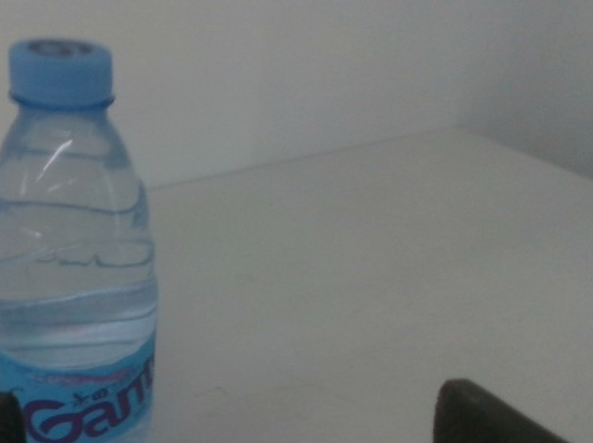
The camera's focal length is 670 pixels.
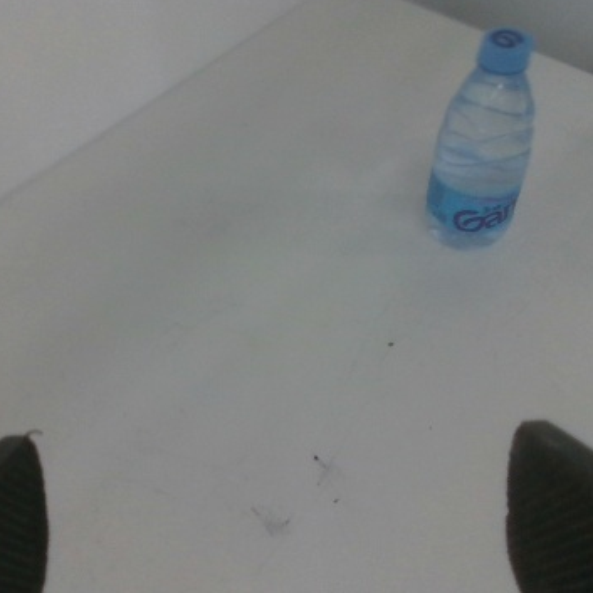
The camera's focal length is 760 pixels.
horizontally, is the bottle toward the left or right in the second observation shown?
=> Right.
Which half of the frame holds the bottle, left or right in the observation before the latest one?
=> Left.
